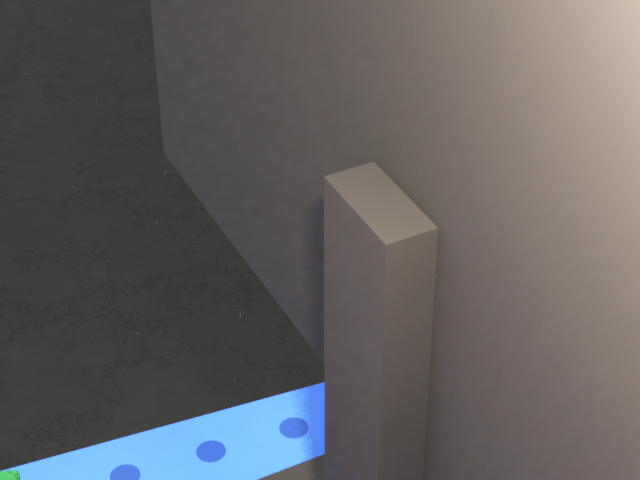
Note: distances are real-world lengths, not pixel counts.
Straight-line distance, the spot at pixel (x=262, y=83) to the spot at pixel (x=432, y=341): 0.178 metres.
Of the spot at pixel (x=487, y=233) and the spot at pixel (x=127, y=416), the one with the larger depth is the spot at pixel (x=127, y=416).
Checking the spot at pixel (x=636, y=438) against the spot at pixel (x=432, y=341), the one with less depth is the spot at pixel (x=636, y=438).
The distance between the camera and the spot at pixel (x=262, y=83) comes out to 0.709 metres.
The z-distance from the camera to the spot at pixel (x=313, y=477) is 0.822 metres.
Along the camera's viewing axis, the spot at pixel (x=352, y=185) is 0.594 metres out.
